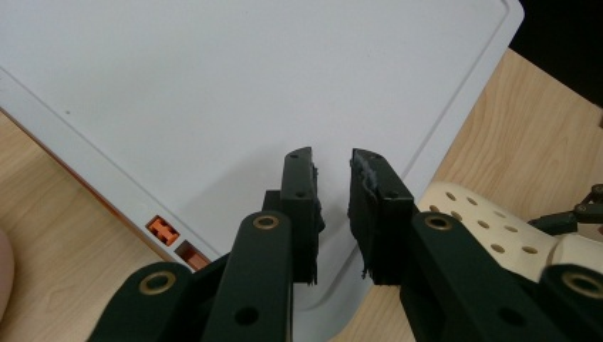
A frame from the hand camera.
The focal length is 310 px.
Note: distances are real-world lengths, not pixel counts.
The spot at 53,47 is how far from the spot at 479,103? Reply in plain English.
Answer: The distance is about 43.7 centimetres.
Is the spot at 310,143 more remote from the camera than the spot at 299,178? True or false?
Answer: true
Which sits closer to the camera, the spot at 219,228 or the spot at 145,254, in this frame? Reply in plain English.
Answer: Going with the spot at 219,228.
